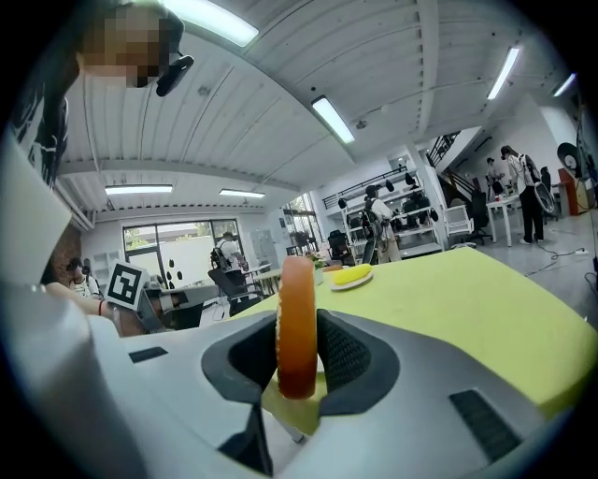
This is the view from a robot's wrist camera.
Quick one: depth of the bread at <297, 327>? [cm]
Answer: 8.6
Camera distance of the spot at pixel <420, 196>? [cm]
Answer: 241.9
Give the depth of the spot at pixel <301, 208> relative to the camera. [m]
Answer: 5.578
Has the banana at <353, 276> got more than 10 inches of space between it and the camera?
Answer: yes
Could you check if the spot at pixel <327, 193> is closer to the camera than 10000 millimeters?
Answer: yes
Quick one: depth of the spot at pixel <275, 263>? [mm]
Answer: 4963
